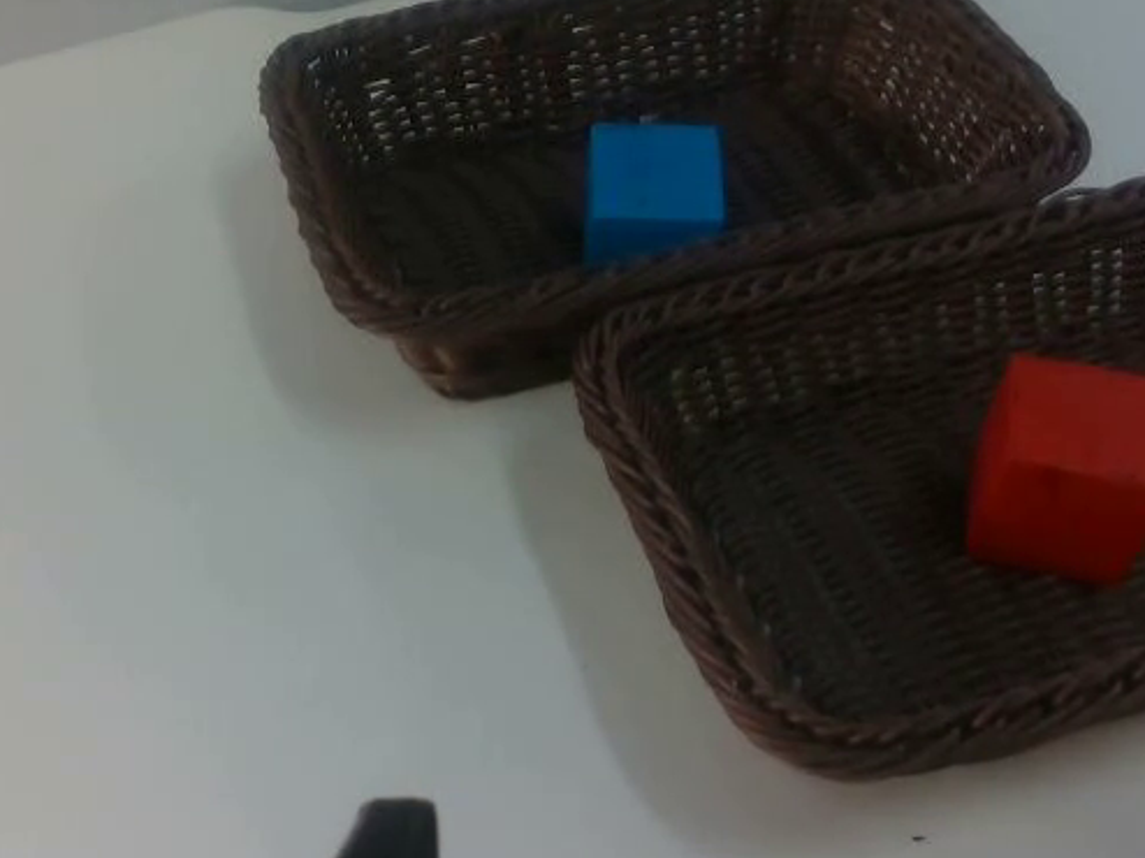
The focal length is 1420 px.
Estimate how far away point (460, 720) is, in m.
0.460
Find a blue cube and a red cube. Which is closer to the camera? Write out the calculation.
Blue cube: at (657, 182), depth ≈ 53.1 cm
Red cube: at (1074, 467), depth ≈ 43.7 cm
Depths: 43.7 < 53.1
Closer: red cube
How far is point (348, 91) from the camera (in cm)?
60.6
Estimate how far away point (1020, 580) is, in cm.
47.2
